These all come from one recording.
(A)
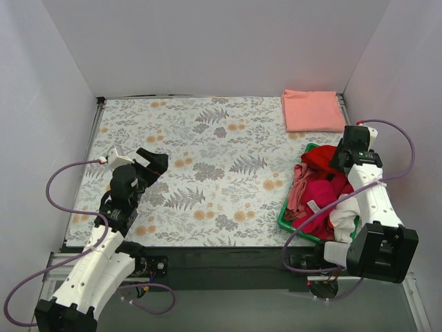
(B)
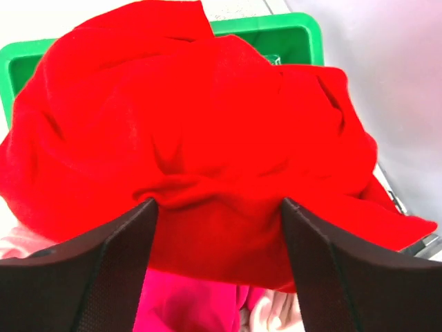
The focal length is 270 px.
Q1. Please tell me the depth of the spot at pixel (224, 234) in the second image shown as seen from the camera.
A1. Approx. 5.5 inches.

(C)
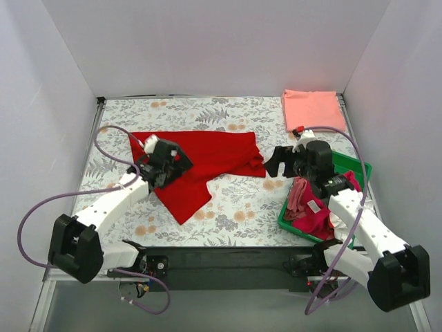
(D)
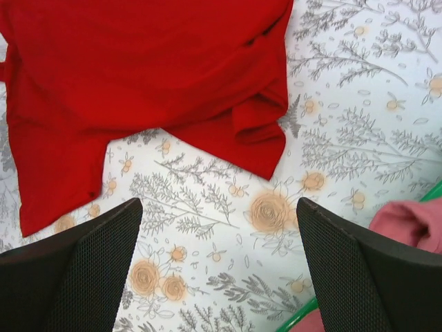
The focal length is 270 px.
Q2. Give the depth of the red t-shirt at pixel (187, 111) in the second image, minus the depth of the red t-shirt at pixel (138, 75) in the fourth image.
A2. -9.2 inches.

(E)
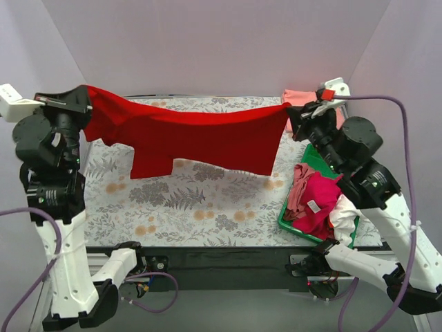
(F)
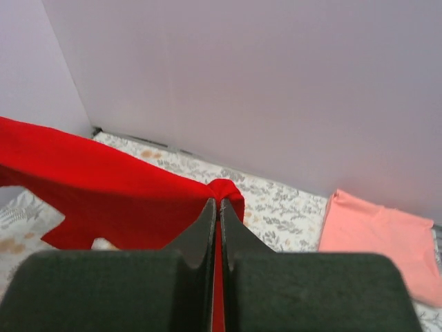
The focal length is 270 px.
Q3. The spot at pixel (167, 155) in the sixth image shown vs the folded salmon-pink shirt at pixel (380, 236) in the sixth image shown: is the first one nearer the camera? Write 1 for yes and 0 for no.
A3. 0

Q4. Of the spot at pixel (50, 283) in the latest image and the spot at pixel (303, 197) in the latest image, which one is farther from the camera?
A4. The spot at pixel (303, 197) in the latest image.

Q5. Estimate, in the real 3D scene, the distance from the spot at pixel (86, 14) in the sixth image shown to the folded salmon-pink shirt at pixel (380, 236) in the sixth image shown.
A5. Approx. 37.7 inches.

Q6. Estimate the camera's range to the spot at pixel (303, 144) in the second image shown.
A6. Approx. 5.7 inches.

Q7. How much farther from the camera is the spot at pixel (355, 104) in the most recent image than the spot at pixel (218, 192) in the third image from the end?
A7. 11.3 inches.

